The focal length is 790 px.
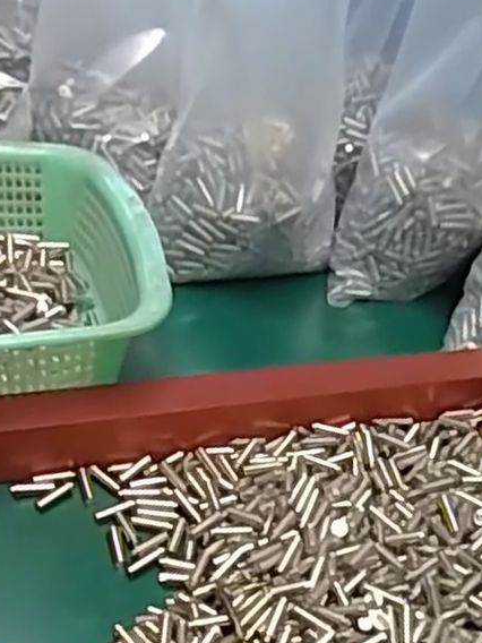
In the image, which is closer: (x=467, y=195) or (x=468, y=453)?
(x=468, y=453)

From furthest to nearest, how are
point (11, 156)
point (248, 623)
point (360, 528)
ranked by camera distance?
point (11, 156) > point (360, 528) > point (248, 623)

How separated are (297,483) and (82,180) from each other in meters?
0.261

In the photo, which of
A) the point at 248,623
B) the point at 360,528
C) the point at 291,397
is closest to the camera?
the point at 248,623

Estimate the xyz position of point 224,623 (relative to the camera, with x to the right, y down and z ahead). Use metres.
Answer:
(-0.007, 0.133, 0.339)

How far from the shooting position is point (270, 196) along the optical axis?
0.527m

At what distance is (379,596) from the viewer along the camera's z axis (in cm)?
35.0

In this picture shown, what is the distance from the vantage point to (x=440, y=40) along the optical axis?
515 mm

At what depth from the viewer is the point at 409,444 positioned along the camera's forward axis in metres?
0.454

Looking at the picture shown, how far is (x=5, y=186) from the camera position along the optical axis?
1.782ft

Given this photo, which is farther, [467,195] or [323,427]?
[467,195]

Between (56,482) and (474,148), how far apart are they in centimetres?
37.1

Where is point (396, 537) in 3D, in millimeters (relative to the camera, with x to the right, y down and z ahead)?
(78, 109, 388)

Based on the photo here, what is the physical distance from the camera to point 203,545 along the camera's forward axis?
1.259 ft

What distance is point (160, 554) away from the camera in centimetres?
37.6

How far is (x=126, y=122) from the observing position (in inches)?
22.70

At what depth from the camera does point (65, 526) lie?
390 mm

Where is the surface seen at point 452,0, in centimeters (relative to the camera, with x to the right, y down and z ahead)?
(13.0, -19.6, 49.9)

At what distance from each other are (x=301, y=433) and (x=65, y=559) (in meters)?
0.146

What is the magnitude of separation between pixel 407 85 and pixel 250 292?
17.8 cm

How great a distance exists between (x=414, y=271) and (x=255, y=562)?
277 mm

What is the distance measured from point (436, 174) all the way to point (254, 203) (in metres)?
0.129

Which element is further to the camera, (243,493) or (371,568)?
(243,493)
